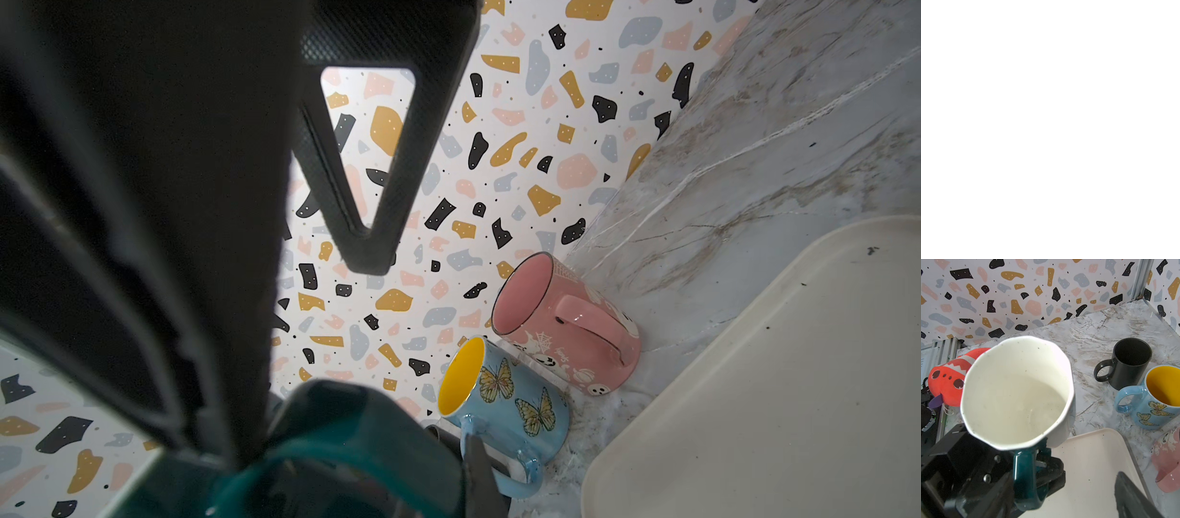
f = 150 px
lateral gap to the red plush near (949, 376): left by 28 cm
